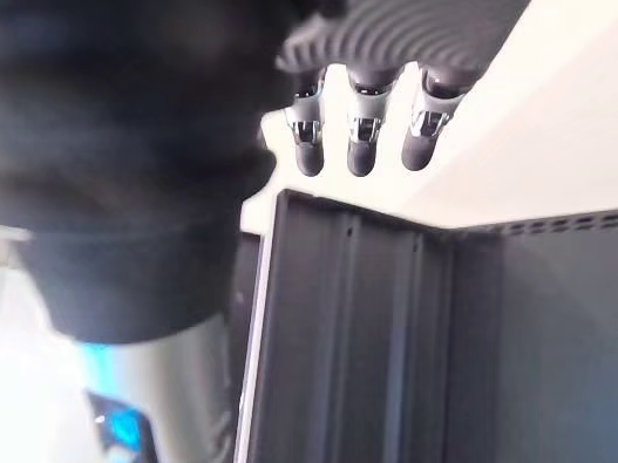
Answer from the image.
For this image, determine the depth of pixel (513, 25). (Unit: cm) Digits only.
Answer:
7
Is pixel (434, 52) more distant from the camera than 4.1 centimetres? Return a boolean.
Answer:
true
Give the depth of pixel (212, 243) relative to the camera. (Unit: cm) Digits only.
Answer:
7
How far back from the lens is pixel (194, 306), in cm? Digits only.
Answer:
7
